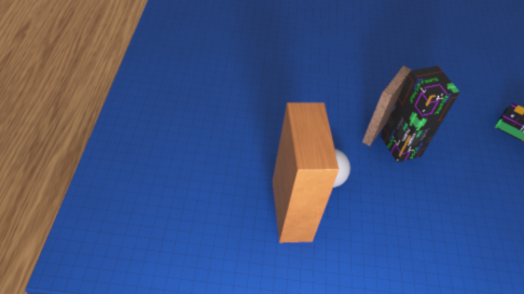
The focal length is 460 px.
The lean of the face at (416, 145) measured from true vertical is 0 degrees.
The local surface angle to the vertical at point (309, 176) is 1 degree.
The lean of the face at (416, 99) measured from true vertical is 0 degrees.
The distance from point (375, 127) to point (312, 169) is 0.251 m.
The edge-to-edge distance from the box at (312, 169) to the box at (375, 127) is 0.130 m.
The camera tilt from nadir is 39 degrees.
